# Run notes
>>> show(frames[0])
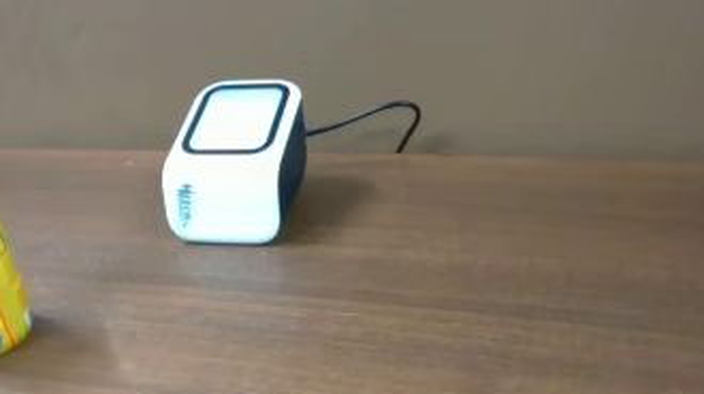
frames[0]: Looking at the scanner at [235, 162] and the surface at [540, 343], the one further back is the scanner at [235, 162].
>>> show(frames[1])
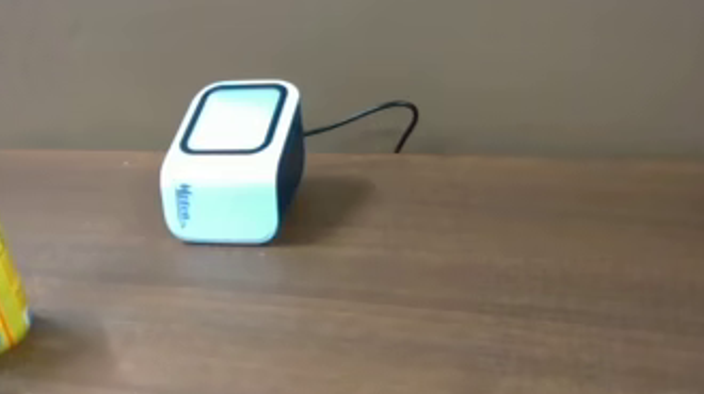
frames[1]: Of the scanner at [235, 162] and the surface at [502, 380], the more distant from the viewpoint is the scanner at [235, 162].
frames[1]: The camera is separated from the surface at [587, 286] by 43.1 centimeters.
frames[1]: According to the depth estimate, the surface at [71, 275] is 49.3 centimeters from the camera.
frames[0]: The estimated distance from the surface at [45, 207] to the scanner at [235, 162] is 21.9 centimeters.
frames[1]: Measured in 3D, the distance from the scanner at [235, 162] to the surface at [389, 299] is 15.2 centimeters.
